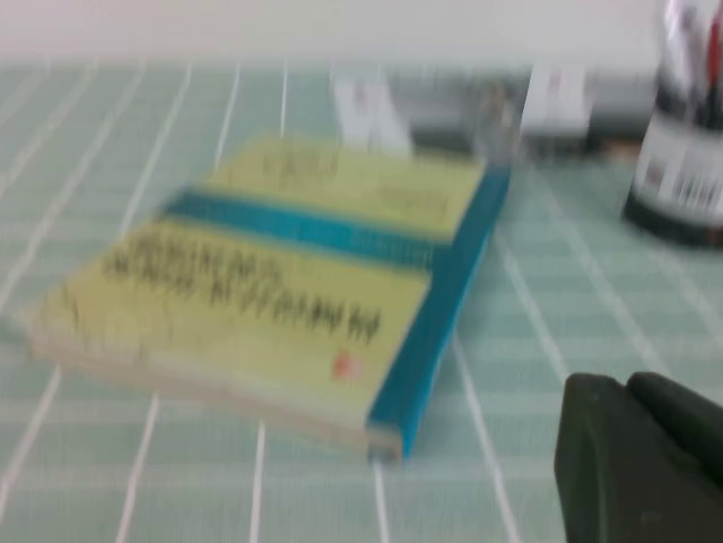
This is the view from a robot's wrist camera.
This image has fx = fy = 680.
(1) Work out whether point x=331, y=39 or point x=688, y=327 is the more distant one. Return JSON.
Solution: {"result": "point x=331, y=39"}
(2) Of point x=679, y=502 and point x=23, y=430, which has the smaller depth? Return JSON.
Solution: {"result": "point x=679, y=502"}
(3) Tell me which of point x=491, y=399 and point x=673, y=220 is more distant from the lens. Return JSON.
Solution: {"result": "point x=673, y=220"}
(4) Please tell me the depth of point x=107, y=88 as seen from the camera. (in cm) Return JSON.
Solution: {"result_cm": 67.5}
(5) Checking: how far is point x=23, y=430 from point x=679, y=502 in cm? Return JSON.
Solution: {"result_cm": 29.4}
